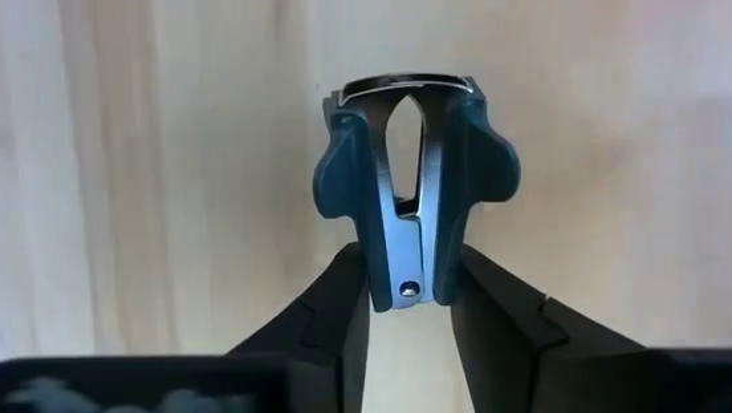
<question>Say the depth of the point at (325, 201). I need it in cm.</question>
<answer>8.5 cm from the camera.</answer>
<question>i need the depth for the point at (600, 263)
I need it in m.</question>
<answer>Looks like 0.121 m.</answer>
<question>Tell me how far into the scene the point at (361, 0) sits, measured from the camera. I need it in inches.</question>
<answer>I'd estimate 4.5 in.</answer>
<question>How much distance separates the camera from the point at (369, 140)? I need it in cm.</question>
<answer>The camera is 8.5 cm from the point at (369, 140).</answer>
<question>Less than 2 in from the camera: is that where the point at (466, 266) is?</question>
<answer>no</answer>
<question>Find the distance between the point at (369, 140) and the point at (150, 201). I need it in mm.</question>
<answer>approx 76 mm</answer>
